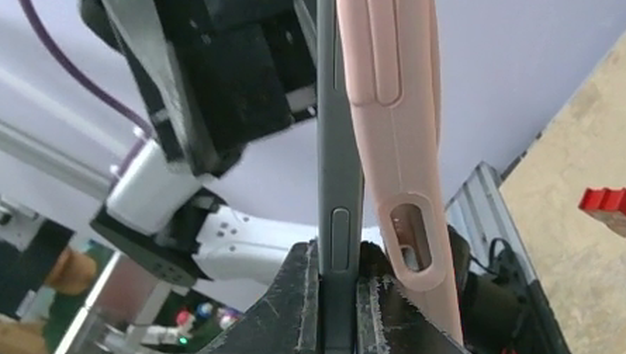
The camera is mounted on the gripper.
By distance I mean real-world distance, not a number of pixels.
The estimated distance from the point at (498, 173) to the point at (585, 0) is 24.9cm.
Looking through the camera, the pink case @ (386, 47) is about 8.6cm away.
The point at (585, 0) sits 70.6cm from the camera.
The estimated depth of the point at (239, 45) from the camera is 27.7cm.
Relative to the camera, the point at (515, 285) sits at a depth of 59.8cm.
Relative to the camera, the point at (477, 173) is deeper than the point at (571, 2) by 11.8cm.
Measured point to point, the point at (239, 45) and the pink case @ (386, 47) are 20.0cm apart.
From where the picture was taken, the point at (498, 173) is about 83.0cm away.
